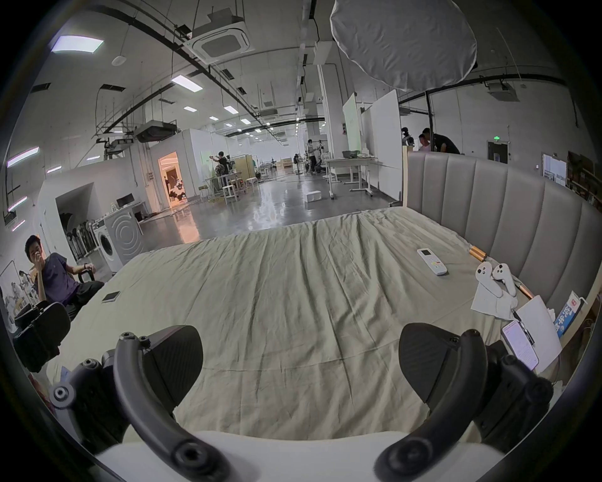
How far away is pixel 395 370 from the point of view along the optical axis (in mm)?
245

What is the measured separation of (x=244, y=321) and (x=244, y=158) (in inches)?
271.94

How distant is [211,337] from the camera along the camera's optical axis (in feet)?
1.209

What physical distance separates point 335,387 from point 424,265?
1.516 ft

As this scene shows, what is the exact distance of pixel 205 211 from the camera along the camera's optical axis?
4234 mm

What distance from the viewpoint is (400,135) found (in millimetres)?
1966

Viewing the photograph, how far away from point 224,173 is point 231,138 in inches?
76.70

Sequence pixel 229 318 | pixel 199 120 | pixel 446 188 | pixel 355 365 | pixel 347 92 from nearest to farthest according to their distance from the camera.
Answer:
pixel 355 365
pixel 229 318
pixel 446 188
pixel 347 92
pixel 199 120

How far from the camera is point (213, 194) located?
568.9 cm

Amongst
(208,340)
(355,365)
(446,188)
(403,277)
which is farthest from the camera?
(446,188)

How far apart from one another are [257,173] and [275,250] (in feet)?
20.840

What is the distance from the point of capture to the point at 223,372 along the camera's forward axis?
28.3 cm

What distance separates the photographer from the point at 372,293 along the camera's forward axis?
0.438 metres

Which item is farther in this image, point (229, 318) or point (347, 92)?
point (347, 92)

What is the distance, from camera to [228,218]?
3.301 metres

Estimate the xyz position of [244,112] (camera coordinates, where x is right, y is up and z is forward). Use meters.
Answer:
(-2.390, 5.404, 5.979)

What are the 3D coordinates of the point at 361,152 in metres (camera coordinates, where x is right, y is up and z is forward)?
(1.234, 1.806, 3.222)

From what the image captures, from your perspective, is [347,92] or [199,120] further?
[199,120]

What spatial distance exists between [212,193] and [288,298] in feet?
21.474

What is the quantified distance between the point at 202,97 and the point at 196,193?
12.722ft

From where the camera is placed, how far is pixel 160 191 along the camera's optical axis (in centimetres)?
569.6

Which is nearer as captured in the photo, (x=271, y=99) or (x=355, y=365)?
(x=355, y=365)

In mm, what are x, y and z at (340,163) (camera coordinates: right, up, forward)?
(731, 1448, 3054)
